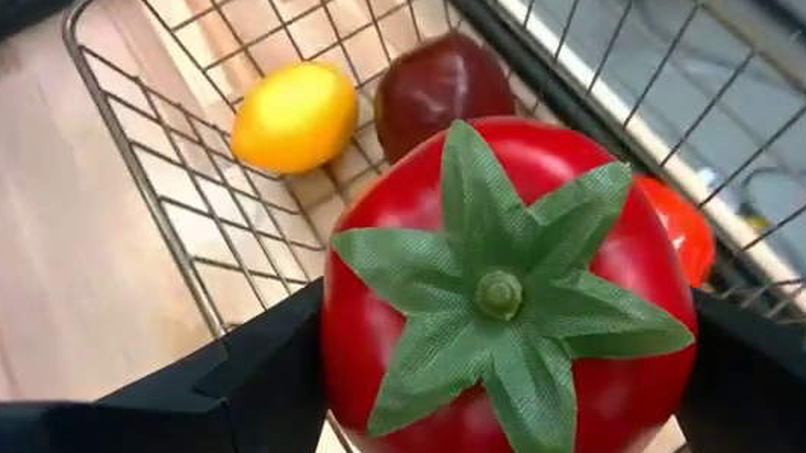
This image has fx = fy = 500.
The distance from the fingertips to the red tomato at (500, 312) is 0.036m.
